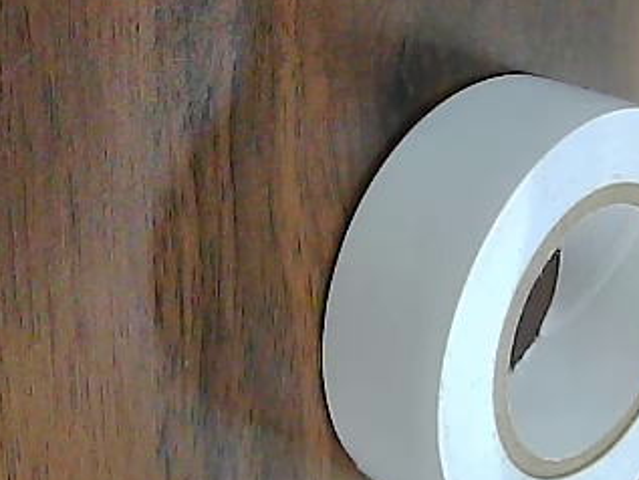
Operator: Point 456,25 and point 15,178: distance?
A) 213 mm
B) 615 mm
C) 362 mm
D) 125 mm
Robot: D
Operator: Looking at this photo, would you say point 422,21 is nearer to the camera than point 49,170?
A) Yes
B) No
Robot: B
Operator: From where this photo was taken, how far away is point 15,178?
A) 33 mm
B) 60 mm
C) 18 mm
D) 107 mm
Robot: D
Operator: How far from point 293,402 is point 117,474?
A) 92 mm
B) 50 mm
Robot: B
